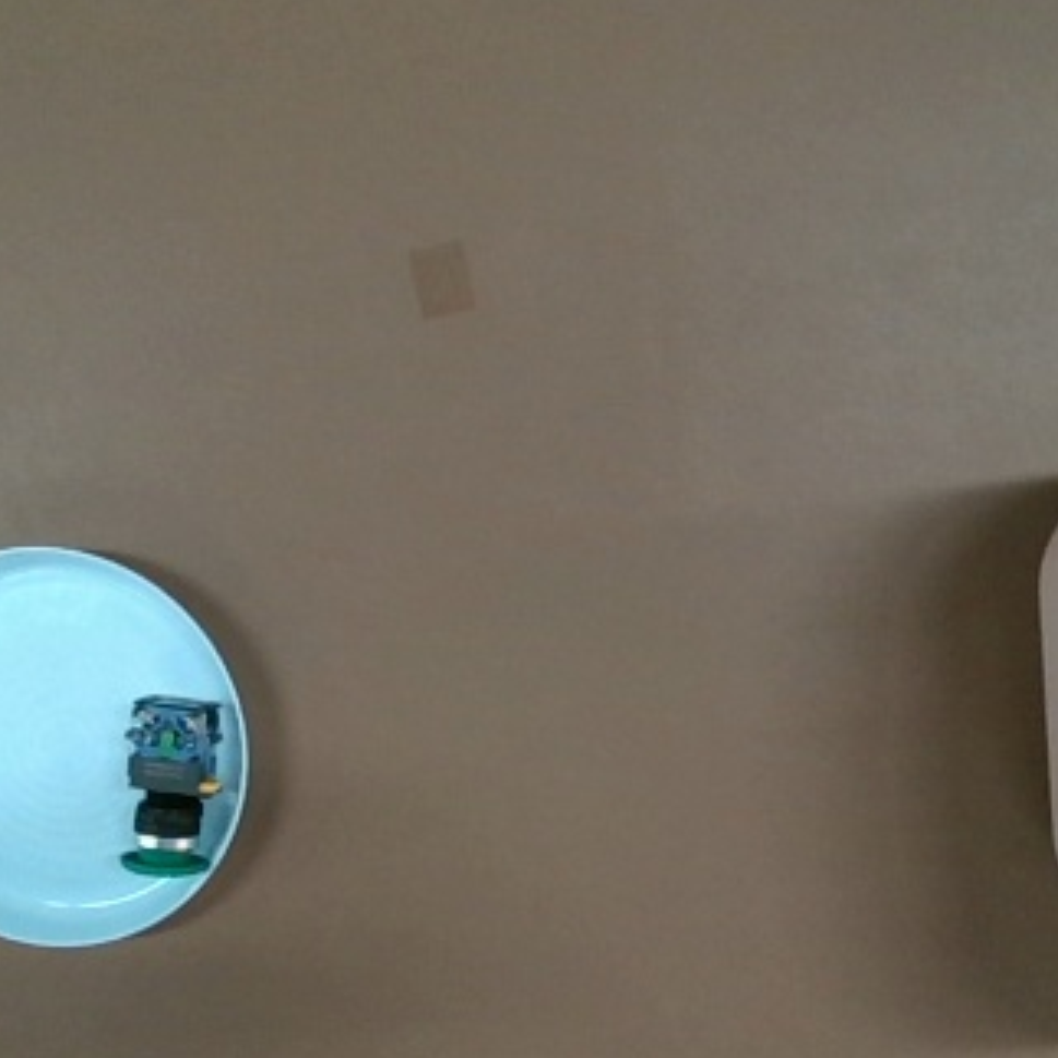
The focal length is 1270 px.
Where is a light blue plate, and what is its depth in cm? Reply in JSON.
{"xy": [1, 679], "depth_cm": 58.7}
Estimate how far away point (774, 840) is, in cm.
57.5
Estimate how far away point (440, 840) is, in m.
0.586
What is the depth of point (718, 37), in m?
0.524
